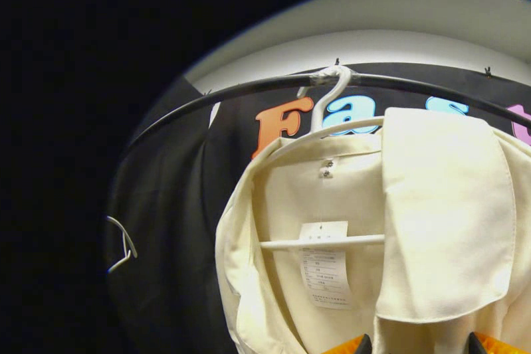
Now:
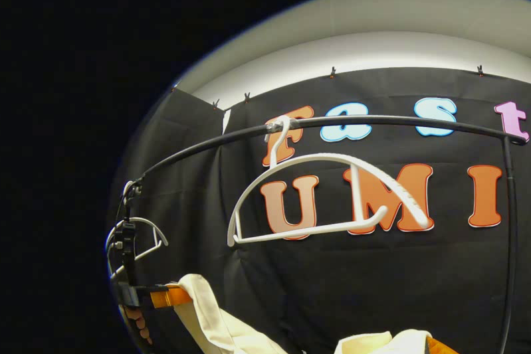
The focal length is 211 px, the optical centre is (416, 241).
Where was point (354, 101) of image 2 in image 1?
[360, 94]
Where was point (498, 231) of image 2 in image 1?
hidden
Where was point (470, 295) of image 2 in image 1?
hidden
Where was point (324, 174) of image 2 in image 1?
hidden
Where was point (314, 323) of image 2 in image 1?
hidden
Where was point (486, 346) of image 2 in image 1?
hidden
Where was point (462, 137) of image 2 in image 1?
hidden
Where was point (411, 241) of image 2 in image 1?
hidden
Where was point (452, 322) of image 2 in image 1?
hidden
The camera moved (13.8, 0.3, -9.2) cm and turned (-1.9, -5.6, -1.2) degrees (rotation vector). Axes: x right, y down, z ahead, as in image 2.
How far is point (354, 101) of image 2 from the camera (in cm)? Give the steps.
In image 1: (360, 94)
Lens distortion: too large to triangulate
Depth ≈ 79.9 cm
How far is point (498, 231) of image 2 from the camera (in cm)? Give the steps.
In image 1: hidden, so can't triangulate
Depth ≈ 97.1 cm
